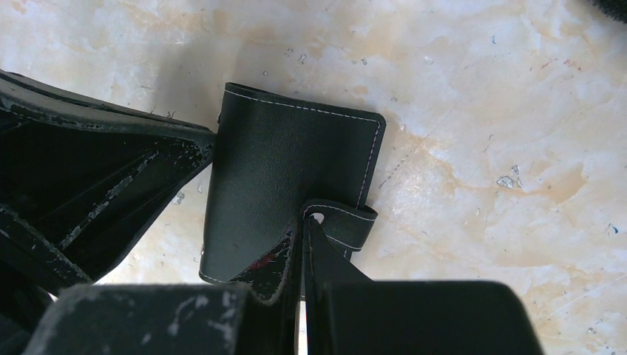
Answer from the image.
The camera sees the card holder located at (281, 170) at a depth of 16 centimetres.
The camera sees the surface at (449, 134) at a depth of 15 centimetres.
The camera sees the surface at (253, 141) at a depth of 16 centimetres.
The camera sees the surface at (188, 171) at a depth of 15 centimetres.
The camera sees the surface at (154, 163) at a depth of 13 centimetres.
